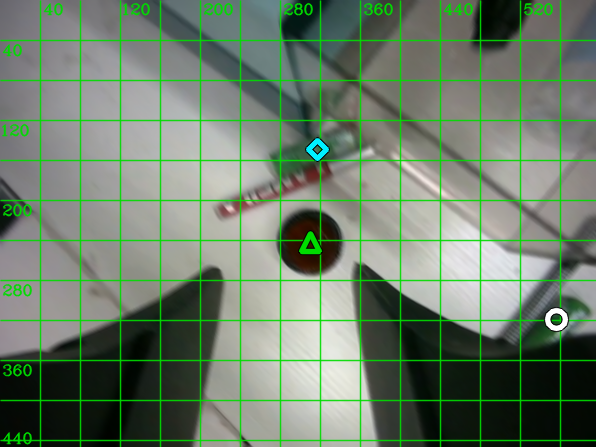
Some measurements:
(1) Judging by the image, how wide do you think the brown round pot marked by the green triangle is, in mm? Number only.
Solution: 48
